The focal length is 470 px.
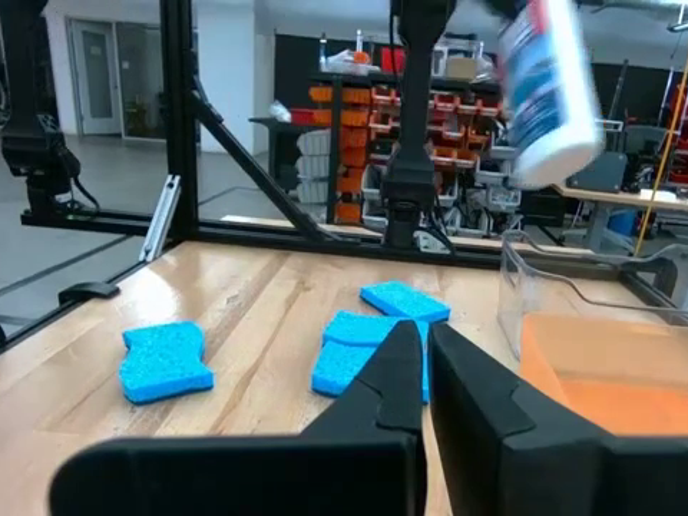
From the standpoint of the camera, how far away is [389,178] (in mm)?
717

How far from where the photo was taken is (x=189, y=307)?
0.554 metres

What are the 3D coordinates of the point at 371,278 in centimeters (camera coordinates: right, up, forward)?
(4.2, -3.1, 68.9)

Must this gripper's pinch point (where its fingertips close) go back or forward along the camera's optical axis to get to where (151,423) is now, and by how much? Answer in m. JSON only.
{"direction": "forward", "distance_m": 0.246}

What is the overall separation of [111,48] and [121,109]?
21.79 inches

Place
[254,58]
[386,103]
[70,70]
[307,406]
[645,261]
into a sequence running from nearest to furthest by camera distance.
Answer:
[307,406], [645,261], [386,103], [254,58], [70,70]

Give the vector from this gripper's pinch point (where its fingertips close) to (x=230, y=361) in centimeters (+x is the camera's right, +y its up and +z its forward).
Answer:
(-12.5, -7.9, 33.7)

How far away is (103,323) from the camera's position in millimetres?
501

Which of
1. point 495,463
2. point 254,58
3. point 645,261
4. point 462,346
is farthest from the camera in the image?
point 254,58

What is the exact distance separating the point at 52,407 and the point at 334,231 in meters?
0.552

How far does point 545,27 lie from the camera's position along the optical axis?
1.048ft

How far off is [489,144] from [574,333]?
1.793 meters

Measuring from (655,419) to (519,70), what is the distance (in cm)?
32.0

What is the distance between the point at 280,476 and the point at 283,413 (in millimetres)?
358

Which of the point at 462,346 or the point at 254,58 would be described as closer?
the point at 462,346

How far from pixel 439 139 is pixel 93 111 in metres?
3.806

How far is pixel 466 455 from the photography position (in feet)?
0.235

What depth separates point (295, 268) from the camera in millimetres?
706

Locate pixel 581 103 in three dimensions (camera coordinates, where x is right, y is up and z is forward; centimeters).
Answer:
(15.8, 10.3, 29.8)

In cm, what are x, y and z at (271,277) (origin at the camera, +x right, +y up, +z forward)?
(-10.0, -2.7, 66.5)

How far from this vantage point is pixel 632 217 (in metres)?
2.746

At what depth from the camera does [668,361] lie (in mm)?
423

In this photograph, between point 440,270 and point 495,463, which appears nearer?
point 495,463

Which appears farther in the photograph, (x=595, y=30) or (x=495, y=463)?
(x=595, y=30)

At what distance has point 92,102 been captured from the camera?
4.541m

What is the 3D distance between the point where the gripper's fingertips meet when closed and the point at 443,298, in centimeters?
53.9

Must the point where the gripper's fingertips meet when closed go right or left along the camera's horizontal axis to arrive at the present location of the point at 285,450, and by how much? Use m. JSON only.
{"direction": "left", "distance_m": 0.023}
